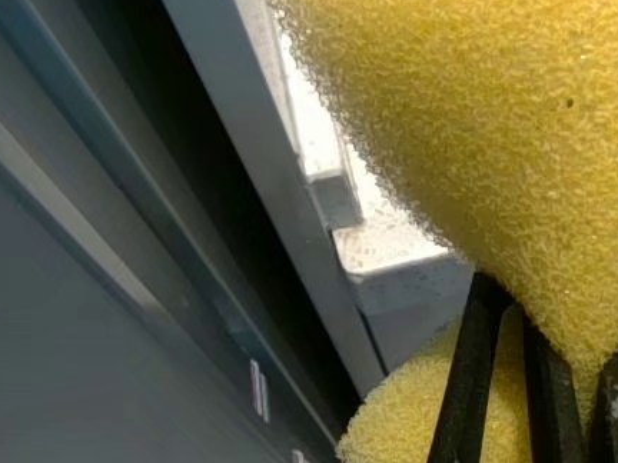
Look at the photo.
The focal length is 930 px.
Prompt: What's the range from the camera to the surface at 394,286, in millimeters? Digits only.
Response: 385

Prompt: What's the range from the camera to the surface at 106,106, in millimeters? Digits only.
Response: 272

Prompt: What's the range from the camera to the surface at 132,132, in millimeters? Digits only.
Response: 291

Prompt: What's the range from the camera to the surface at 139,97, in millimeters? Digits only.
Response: 305

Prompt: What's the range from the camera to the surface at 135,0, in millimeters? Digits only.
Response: 289

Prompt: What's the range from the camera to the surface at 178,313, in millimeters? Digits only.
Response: 332

